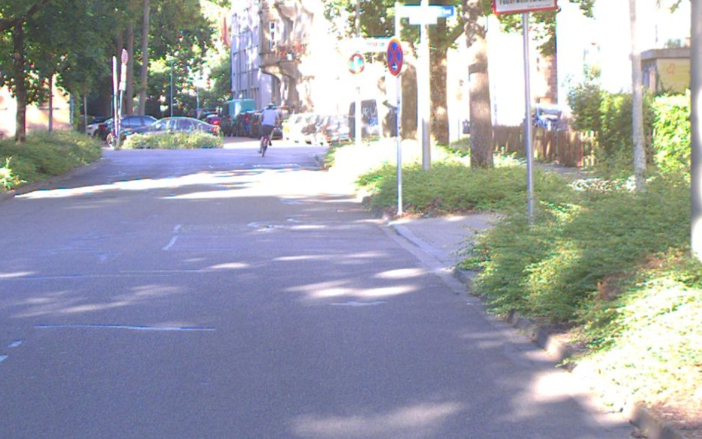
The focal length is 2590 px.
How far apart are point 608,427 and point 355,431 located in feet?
4.15

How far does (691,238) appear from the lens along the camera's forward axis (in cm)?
1776

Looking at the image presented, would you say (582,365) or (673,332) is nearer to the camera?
(673,332)

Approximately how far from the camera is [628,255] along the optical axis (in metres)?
17.8

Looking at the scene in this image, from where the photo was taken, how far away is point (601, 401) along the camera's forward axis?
552 inches

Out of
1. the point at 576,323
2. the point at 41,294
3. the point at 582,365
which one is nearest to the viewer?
the point at 582,365

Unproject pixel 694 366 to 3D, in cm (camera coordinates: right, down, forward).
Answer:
(176, 74, 1327)

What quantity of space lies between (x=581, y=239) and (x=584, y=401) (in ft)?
18.6

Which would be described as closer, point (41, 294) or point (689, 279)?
point (689, 279)

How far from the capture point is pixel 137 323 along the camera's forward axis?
18832 millimetres

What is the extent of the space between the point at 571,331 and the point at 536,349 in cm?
55

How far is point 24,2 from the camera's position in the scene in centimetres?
6005

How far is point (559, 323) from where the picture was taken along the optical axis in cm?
1790

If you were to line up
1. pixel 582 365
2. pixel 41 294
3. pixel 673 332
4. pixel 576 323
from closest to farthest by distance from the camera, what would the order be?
pixel 673 332, pixel 582 365, pixel 576 323, pixel 41 294

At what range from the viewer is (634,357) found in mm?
14341

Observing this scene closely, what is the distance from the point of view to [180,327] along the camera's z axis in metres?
18.8

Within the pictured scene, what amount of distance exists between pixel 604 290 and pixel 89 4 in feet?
178

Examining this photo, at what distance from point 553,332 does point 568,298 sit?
0.59m

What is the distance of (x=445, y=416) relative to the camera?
13.2 m

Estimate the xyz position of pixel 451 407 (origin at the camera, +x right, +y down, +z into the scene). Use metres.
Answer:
(0.53, 0.99, 13.76)

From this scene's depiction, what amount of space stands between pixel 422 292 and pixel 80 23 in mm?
48859

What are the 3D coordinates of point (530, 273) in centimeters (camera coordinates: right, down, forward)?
(137, 41, 1984)
